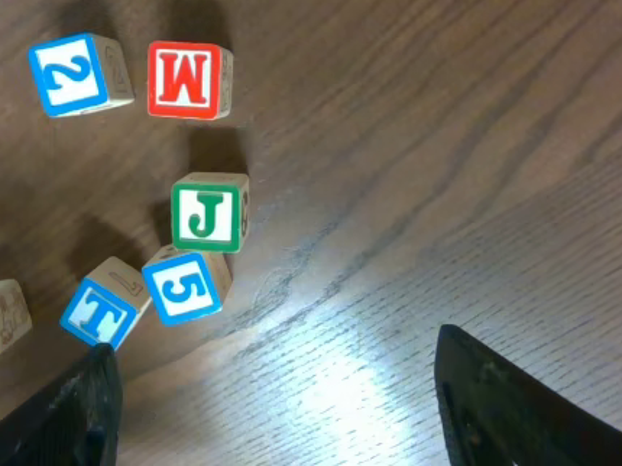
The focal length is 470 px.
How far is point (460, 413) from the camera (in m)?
0.084
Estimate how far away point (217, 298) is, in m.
0.212
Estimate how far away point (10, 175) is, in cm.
24.4
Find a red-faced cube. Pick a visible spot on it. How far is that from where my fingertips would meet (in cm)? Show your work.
Where the fingertips would meet: pixel (263, 375), depth ≈ 9.5 cm
Red-faced cube: pixel (190, 67), depth ≈ 19.1 cm
Forward = object depth - fingertip depth = 19.1 - 9.5 = 9.6 cm
Right of the fingertips ≈ -3.0 cm
Down from the fingertips ≈ -9.0 cm
Straight-line distance = sqrt(forward^2 + right^2 + down^2) = sqrt(9.6^2 + (-3.0)^2 + (-9.0)^2) = 13.5 cm
